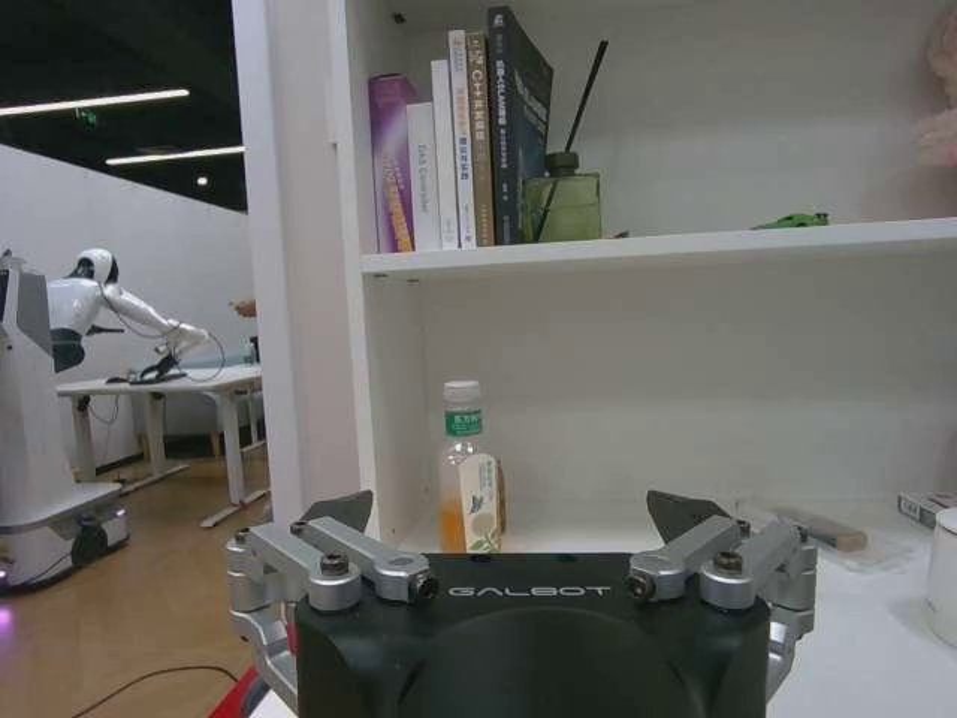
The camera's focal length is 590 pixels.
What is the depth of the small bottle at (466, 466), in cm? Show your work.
True size: about 6.4 cm
Opposite edges: (440, 466), (498, 466)
Size in pixels = 498 - 440 = 58 px
Distance from the camera = focal length * true size / size in pixels = 590 * 6.4 / 58 = 65.1 cm
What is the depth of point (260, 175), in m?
0.878
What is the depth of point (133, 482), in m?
3.764
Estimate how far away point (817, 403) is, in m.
0.793
